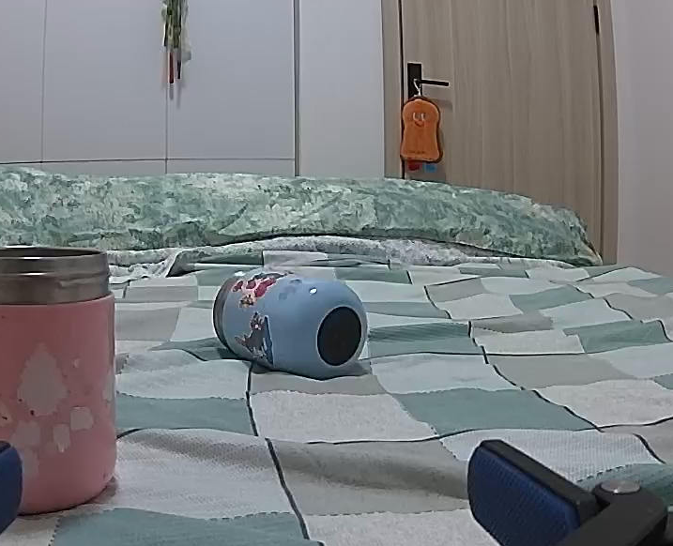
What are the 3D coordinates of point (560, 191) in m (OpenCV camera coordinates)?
(0.829, -0.294, 2.482)

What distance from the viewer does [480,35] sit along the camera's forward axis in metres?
2.378

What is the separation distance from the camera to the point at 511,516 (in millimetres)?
123

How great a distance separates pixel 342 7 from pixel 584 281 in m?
1.617

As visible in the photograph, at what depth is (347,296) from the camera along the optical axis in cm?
53.6

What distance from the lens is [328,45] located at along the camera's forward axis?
2298 millimetres

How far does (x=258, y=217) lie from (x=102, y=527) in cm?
91.6

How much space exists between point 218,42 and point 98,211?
1.258 meters

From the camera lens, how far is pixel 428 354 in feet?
1.960

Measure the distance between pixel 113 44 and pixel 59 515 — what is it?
2.191 metres

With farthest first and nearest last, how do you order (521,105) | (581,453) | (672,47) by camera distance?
(521,105) > (672,47) > (581,453)

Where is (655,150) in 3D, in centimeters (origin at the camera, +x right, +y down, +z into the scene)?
(114.5, -42.8, 229.4)

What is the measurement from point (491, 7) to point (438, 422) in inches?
89.90

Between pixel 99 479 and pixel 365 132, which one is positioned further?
pixel 365 132

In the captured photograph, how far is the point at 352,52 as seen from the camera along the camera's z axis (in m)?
2.314

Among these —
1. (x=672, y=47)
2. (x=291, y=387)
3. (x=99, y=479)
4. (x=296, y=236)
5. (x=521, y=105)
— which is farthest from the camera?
(x=521, y=105)

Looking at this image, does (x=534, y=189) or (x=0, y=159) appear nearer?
(x=0, y=159)

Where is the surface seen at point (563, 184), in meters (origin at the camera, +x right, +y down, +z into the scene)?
(0.841, -0.322, 2.481)

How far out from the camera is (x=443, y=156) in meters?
2.396

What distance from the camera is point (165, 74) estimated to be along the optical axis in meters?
2.219

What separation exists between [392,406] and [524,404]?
0.287 feet

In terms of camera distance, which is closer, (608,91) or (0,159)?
(0,159)

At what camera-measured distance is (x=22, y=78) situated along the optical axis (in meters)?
2.139
